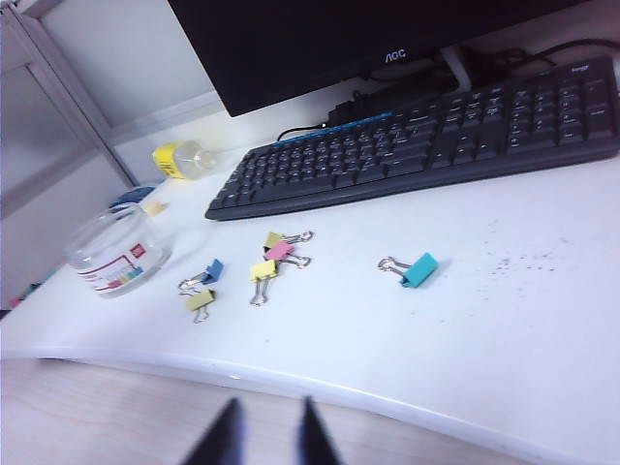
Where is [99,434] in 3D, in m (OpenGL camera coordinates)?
(-0.187, -0.176, -0.383)

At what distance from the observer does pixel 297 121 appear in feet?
2.251

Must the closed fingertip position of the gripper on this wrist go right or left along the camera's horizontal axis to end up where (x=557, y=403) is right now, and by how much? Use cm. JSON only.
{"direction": "right", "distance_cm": 12.1}

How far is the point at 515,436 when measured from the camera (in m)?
0.200

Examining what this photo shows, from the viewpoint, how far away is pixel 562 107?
1.229 feet

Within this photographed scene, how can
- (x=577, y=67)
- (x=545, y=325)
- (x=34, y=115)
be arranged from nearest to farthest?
(x=545, y=325) < (x=577, y=67) < (x=34, y=115)

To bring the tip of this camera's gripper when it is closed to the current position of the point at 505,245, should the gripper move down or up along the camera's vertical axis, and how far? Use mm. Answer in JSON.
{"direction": "up", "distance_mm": 27}

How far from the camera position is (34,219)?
0.809m

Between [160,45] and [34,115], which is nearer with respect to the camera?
[160,45]

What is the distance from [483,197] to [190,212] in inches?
16.17

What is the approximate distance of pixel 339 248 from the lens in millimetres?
386

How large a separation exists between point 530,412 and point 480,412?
23 millimetres

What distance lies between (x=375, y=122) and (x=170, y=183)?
43.7cm

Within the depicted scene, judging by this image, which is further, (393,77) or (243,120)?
(243,120)

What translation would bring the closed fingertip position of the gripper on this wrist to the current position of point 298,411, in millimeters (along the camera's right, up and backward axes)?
(-3, -92, -222)

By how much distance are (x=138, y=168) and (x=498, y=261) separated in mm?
826

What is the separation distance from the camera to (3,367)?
560 millimetres

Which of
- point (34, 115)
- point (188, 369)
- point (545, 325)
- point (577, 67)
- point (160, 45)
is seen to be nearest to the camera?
point (545, 325)

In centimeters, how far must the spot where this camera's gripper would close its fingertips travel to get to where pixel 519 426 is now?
15.7

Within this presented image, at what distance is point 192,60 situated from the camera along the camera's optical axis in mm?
718

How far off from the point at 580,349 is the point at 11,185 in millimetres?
883

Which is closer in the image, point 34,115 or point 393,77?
point 393,77

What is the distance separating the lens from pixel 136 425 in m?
0.374

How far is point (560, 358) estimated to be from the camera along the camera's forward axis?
0.724 feet

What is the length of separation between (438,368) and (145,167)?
0.821 m

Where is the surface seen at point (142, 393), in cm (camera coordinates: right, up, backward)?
(-15.7, -14.8, -40.4)

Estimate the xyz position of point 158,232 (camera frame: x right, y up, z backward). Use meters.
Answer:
(-0.217, -0.003, -0.610)
